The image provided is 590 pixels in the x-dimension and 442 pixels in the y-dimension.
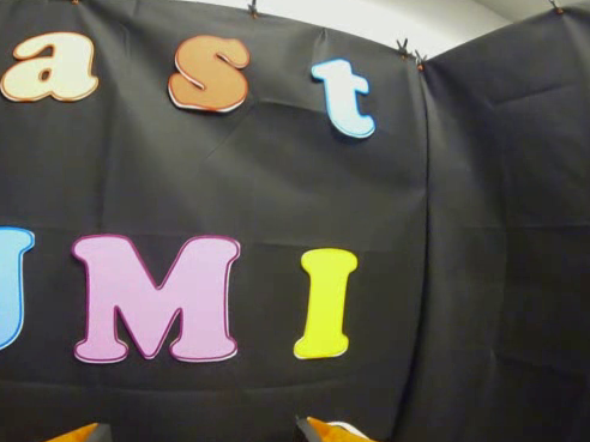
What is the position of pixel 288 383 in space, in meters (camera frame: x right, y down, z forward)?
(-0.001, 0.450, 0.881)

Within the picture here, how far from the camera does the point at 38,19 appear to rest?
0.741 m

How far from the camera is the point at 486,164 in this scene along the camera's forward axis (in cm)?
105.3

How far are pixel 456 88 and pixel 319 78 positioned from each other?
47.3cm

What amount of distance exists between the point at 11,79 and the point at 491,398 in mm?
1533

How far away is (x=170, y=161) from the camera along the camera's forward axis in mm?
841

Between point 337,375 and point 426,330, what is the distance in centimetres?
32.1

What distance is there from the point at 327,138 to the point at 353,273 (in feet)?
1.351

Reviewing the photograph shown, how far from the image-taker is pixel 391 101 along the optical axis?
1179 mm

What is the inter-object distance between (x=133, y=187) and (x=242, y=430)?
2.315 feet

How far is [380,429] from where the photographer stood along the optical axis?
3.251ft

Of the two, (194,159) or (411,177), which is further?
(411,177)

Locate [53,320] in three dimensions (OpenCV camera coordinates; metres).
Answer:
(-0.491, 0.231, 0.673)

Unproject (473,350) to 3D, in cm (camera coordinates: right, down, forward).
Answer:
(51.8, 38.6, 96.6)

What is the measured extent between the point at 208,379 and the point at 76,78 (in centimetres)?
87.1

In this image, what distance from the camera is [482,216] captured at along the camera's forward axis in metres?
1.042

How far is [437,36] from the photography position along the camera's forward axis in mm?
1438

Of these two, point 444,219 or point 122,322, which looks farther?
point 444,219

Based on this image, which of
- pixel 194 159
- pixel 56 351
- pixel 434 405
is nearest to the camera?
pixel 56 351

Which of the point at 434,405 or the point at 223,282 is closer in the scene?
the point at 223,282

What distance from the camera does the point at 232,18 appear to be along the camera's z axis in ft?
3.250

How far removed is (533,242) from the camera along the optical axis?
0.896 metres

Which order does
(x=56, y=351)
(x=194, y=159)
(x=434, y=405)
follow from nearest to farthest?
1. (x=56, y=351)
2. (x=194, y=159)
3. (x=434, y=405)
